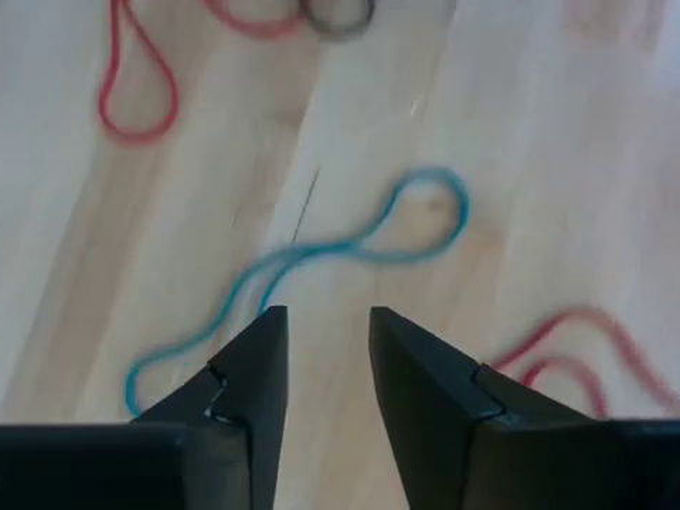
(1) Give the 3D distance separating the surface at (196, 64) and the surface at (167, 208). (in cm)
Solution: 6.1
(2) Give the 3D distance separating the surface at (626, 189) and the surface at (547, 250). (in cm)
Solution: 4.3
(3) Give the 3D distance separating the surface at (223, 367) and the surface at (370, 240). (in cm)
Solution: 11.3
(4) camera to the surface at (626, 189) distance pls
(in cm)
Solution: 19.4
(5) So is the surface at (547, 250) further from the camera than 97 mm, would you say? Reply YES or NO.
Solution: YES
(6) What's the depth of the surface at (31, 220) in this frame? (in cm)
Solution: 16.3
